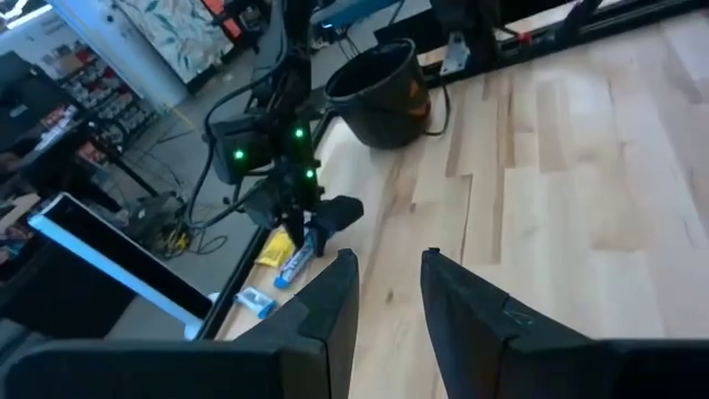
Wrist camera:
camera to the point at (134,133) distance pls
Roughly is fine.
about 5.2 m

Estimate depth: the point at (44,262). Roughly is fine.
about 2.1 m

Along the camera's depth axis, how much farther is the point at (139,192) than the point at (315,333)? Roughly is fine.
about 3.3 m

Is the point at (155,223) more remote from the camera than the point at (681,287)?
yes

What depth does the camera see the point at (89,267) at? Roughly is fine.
about 2.3 m

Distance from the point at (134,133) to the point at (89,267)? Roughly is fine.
about 3.6 m

